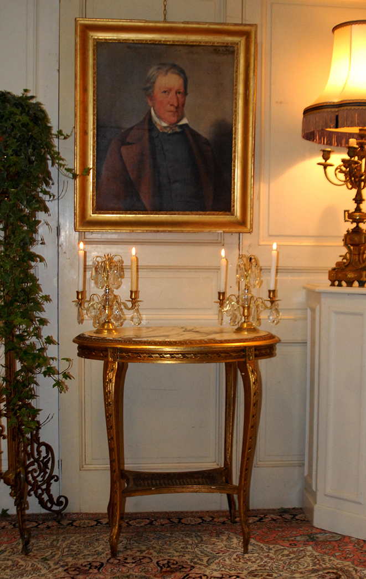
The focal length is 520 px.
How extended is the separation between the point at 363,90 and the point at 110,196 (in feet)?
4.27

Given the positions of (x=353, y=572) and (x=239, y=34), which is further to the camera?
(x=239, y=34)

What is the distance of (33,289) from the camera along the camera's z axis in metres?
2.32

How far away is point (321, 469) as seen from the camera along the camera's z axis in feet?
8.36

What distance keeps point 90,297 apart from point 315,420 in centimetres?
127

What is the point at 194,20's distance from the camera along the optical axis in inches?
107

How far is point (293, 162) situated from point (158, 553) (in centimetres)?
203

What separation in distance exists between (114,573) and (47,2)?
270 centimetres

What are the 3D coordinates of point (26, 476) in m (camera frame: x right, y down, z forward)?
(-0.76, 0.91, 2.56)

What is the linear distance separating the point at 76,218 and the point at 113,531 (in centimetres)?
147

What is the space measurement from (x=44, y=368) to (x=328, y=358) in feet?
4.69

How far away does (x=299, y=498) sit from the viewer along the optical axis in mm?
2814

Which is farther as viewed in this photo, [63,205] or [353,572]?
[63,205]

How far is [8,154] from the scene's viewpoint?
2229 mm

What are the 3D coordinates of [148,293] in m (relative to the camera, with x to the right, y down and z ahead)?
(-0.18, 0.02, 2.74)

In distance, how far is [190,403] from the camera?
2.79m

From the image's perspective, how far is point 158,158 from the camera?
2.67 metres

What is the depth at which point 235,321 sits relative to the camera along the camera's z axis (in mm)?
2465

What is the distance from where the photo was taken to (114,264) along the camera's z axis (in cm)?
243

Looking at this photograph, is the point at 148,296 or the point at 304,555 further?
the point at 148,296

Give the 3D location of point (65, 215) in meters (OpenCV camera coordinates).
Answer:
(-0.61, -0.38, 2.71)
